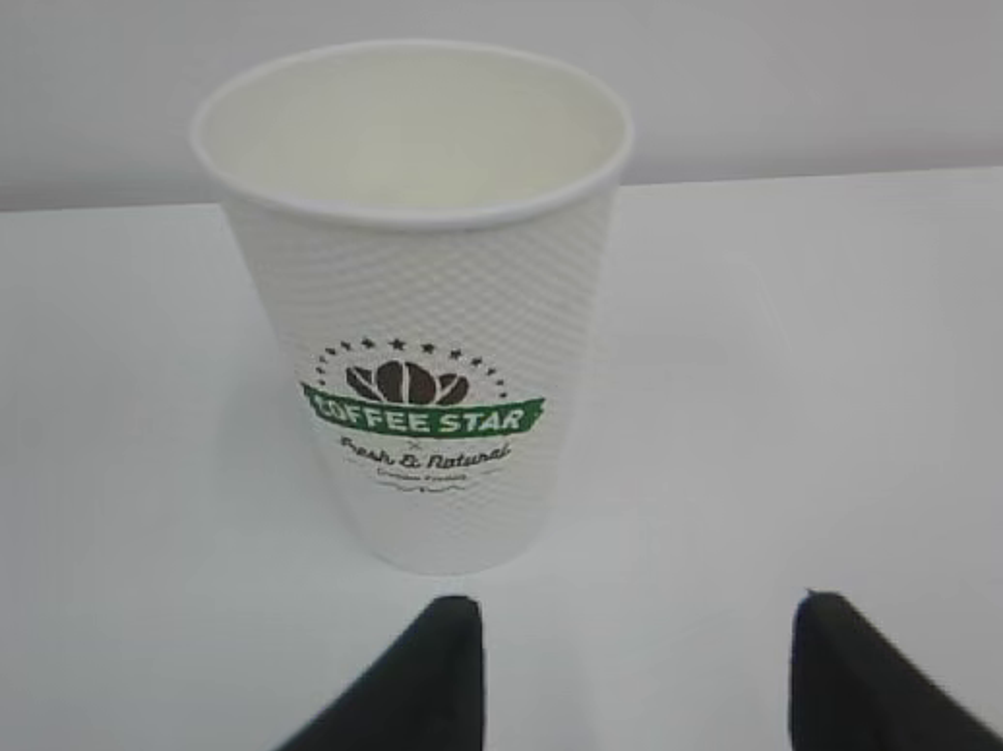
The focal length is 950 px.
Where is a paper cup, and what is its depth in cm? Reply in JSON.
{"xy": [423, 302], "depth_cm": 18.6}
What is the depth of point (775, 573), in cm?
26.1
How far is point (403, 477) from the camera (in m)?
0.23
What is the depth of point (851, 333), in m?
0.35
